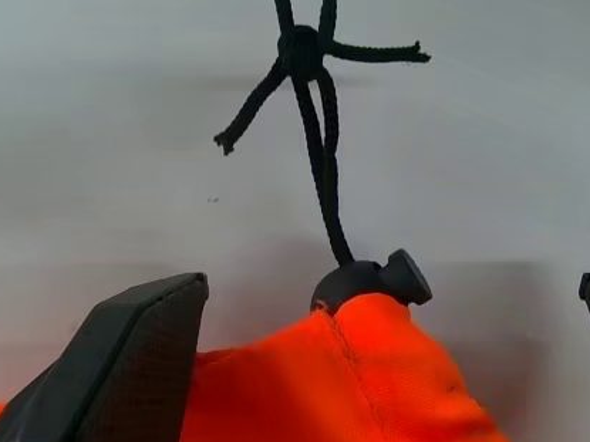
the surface at (x=531, y=250) camera range - 11.4 cm
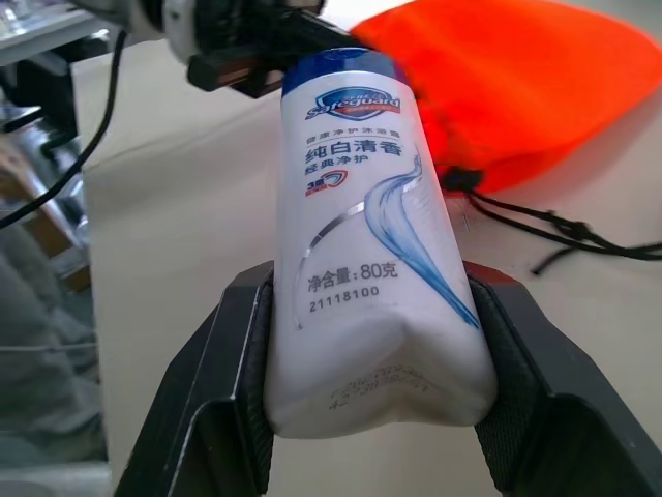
the surface at (x=525, y=438) camera range - 5.9 cm
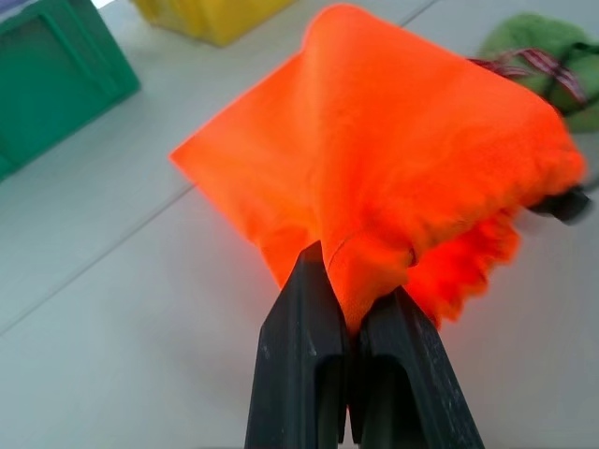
the surface at (x=68, y=305) camera range - 17.2 cm
